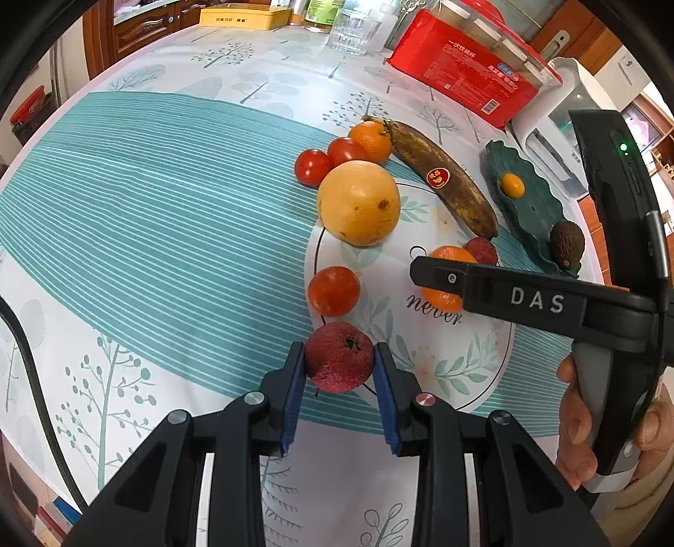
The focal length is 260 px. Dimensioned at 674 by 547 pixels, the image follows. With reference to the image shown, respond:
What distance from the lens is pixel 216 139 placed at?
0.176m

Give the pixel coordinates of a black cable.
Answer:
(30, 378)

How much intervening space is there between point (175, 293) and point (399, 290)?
14.5 centimetres

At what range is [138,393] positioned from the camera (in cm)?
10.4

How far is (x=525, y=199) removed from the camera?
29.8cm

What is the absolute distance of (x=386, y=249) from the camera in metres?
0.186

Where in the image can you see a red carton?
(468,70)

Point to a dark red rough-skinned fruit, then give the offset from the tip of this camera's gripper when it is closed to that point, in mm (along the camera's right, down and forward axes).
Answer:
(339,357), offset (2, -5, -26)

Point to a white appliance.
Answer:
(560, 139)

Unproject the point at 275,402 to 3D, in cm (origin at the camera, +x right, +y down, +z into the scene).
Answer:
(-1.9, 3.8, 7.6)

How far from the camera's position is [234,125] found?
0.187m

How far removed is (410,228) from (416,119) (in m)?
0.198

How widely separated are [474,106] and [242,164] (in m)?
0.491

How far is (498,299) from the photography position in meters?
0.083

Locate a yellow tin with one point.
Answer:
(244, 16)

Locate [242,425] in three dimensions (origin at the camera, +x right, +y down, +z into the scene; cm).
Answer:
(-2.6, 4.0, 6.2)

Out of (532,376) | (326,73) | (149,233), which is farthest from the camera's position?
(326,73)

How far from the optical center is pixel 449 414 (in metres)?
0.066

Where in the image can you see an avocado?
[566,244]

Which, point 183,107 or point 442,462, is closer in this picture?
point 442,462

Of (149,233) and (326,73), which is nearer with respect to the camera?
(149,233)

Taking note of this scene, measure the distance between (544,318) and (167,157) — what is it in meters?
0.252

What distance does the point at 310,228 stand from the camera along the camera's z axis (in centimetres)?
17.2
